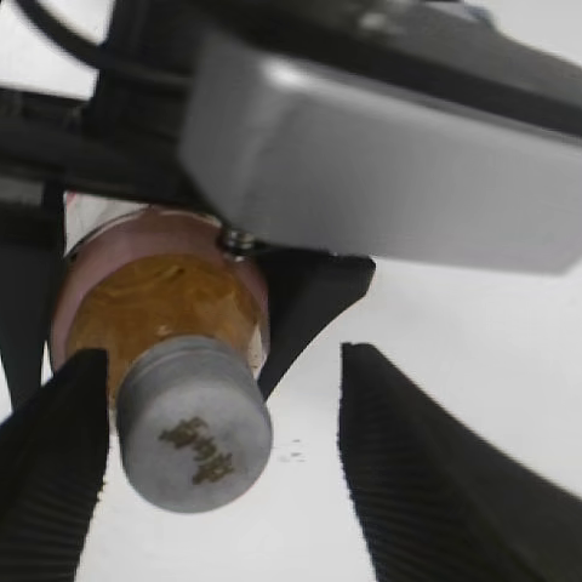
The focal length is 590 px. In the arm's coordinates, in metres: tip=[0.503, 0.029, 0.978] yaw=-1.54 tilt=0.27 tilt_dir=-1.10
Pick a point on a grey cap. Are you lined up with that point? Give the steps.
Grey cap: pixel (197, 424)
Spot straight below the gripper: (228, 393)
Error right in the picture ~ -0.009 m
Error up in the picture ~ 0.002 m
Picture right, in the arm's axes = (cos(yaw), sin(yaw)) = (cos(-1.54), sin(-1.54)) = (0.031, -1.000)
Picture up, in the arm's axes = (-sin(yaw), cos(yaw)) = (1.000, 0.031)
Move = error right * picture right + error up * picture up = -0.009 * (0.031, -1.000) + 0.002 * (1.000, 0.031) = (0.002, 0.009) m
New position = tip + move = (0.503, 0.029) + (0.002, 0.009) = (0.505, 0.038) m
Distance to move = sqrt(0.002**2 + 0.009**2) = 0.009 m
Lined up (within 0.02 m)? 0.009 < 0.02, so yes
